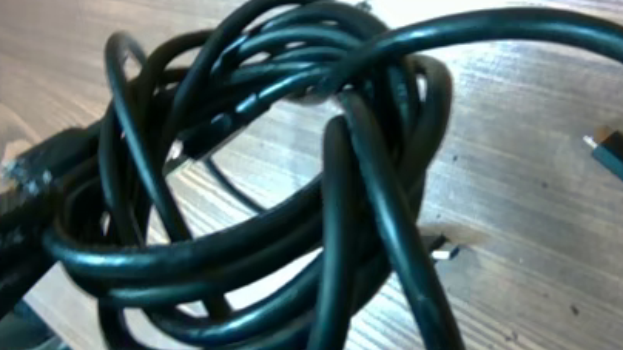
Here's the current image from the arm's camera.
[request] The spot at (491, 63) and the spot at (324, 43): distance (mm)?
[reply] 129
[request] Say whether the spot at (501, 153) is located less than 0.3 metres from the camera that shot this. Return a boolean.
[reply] True
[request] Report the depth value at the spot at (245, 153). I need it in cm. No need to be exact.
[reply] 33
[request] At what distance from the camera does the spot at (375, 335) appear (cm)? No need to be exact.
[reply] 28
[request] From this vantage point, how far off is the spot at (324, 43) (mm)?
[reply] 118
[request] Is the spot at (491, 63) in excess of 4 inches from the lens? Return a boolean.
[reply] True
